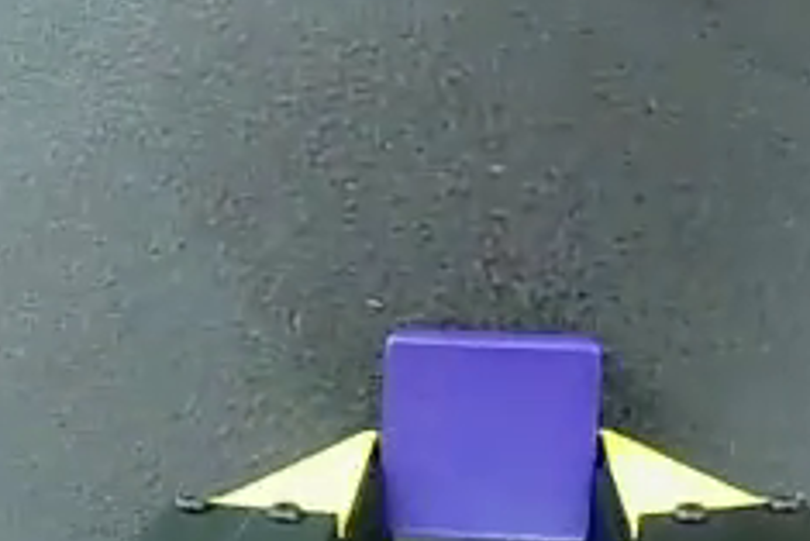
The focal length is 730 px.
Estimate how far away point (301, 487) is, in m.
0.088
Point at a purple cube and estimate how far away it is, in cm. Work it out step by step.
Location: (487, 408)
Endpoints: (384, 431), (598, 441)
Span in pixels = √((598 − 384)² + (441 − 431)²) = 214 px
Real span ≈ 2.9 cm
Distance from the camera = focal length × real span ÷ span in pixels = 730 × 2.9 ÷ 214 = 9.9 cm
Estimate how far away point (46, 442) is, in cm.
12.9
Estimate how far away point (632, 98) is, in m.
0.136
